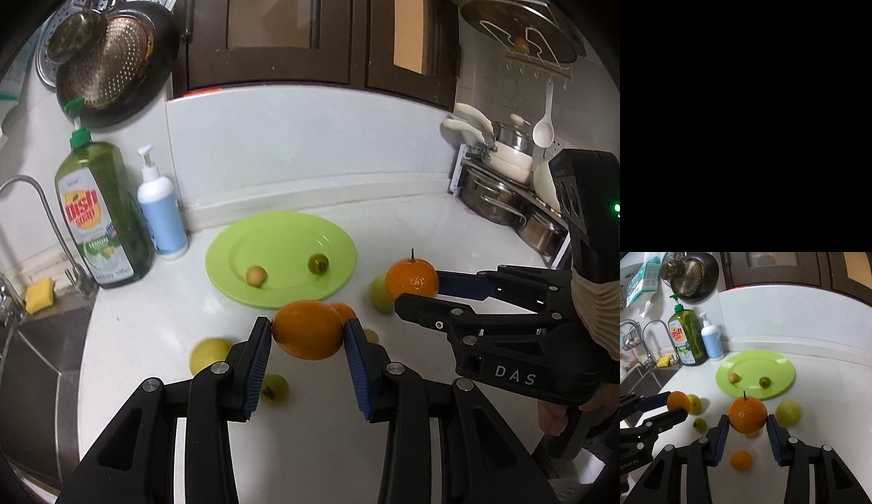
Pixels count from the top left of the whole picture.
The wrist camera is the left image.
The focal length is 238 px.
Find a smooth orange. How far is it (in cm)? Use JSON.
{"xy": [308, 329], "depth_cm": 11.0}
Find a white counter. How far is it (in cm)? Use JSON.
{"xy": [427, 229], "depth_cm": 44.7}
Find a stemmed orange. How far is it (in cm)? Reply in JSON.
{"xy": [411, 279], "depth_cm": 14.9}
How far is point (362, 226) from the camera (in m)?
0.44
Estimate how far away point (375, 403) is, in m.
0.06
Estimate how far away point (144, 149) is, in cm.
23.7
